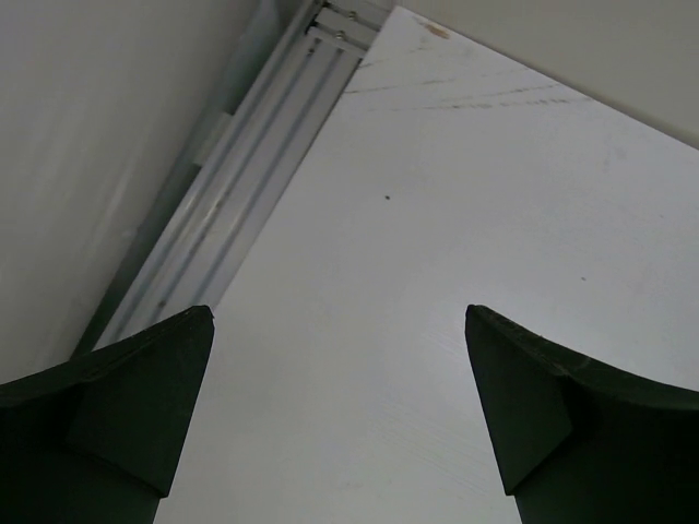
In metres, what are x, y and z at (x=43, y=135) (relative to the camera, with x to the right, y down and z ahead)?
(-0.229, -0.098, 0.312)

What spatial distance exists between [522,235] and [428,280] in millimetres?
112

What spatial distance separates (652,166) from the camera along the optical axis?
465mm

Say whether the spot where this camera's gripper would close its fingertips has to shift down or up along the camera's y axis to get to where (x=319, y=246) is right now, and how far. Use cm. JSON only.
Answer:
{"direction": "up", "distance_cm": 3.9}

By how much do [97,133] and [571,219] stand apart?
46.7cm

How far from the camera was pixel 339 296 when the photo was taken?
437mm

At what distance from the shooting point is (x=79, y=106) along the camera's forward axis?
331 mm

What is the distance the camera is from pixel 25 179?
1.034 feet

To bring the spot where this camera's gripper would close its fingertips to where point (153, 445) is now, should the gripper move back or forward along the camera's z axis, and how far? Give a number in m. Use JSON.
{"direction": "back", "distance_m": 0.042}

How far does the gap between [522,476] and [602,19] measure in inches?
17.63

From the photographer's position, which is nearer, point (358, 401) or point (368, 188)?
point (358, 401)

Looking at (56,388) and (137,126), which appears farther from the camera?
(137,126)

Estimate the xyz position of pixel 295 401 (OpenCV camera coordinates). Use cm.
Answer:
(-5.6, 13.1, 41.9)

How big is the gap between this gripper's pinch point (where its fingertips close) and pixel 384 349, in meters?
0.29

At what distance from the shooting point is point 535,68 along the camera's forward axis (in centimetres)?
48.2

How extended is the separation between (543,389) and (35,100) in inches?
14.15

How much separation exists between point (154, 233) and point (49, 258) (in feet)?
0.44

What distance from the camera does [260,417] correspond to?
416 mm

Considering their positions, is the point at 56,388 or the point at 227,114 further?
the point at 227,114

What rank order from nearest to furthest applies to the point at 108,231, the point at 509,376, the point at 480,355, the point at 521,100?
the point at 509,376, the point at 480,355, the point at 108,231, the point at 521,100

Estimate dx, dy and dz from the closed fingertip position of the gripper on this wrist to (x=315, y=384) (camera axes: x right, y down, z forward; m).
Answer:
(-0.031, 0.099, 0.273)

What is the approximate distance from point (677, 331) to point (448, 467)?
0.899ft

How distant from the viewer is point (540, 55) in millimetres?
463

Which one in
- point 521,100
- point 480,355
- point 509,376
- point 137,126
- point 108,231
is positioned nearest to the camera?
point 509,376

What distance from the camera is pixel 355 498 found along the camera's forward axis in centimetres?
40.4

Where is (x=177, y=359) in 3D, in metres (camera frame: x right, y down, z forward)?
(-0.050, 0.026, 0.122)

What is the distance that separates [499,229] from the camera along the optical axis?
45.1 centimetres
